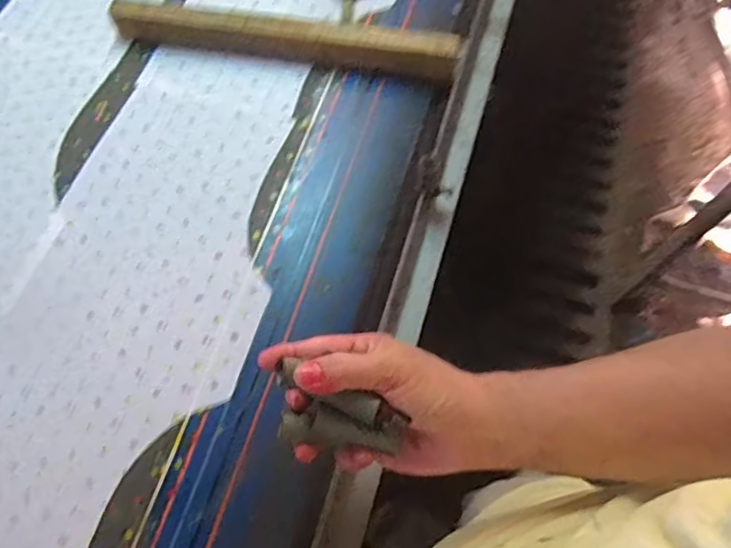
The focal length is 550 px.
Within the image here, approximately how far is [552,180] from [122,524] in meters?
1.462

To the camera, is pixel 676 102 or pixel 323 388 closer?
pixel 323 388

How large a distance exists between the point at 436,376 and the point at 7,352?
1.452 feet

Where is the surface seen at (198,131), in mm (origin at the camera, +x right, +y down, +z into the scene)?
(-198, -169, 636)

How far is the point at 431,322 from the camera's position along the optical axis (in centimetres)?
157.5

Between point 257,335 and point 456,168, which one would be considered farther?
point 456,168

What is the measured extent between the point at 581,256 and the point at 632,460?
1.281m

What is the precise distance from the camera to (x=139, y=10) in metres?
0.659

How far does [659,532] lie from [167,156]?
1.875 feet

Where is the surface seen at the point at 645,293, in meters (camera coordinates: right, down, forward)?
(0.708, 0.049, 1.447)

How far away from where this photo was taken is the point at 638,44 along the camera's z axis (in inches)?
72.12

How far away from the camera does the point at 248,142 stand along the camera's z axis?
63.0 centimetres

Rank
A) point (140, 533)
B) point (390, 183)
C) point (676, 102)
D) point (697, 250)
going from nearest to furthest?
point (140, 533)
point (390, 183)
point (697, 250)
point (676, 102)

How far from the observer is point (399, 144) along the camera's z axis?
2.064 feet

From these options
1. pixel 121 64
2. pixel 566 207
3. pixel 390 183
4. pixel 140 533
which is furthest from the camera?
pixel 566 207

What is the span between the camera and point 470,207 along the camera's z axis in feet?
5.258

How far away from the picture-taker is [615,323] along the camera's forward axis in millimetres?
1509

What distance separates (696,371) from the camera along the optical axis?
36.7 centimetres

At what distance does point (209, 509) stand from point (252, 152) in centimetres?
37.6

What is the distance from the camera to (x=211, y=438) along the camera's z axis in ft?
1.685

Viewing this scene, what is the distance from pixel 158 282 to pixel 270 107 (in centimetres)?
24.8

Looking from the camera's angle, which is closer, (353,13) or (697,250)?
(353,13)

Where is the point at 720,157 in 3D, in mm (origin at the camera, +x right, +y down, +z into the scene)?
(1052, -347, 1697)
